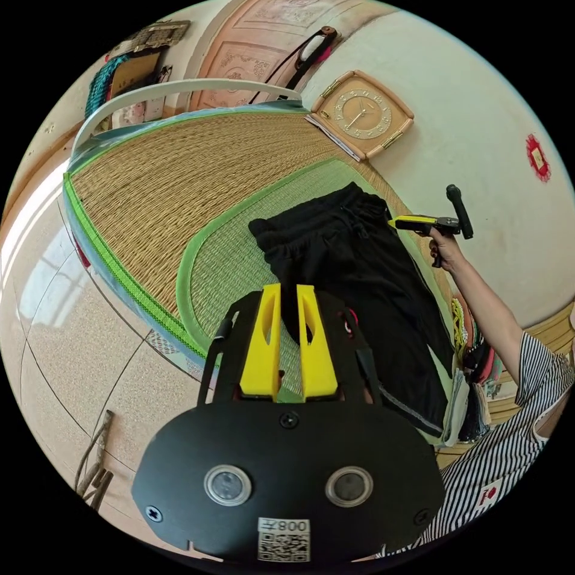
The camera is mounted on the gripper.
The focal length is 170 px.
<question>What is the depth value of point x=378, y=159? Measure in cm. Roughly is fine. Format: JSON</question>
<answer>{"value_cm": 74}</answer>
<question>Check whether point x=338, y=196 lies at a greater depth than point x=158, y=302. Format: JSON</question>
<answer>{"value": true}</answer>
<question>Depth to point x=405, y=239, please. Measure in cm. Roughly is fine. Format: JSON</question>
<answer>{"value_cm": 65}</answer>
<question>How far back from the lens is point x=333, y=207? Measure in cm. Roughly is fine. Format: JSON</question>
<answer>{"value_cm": 37}</answer>
